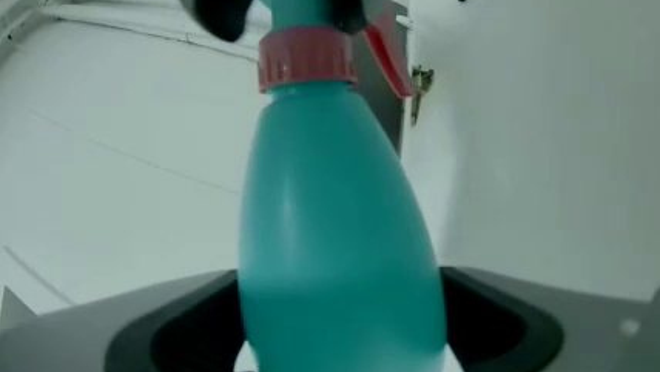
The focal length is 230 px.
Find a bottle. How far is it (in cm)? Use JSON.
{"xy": [338, 272], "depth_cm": 6.0}
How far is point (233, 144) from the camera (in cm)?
65.4
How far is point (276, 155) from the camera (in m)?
0.073
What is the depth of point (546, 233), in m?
0.149
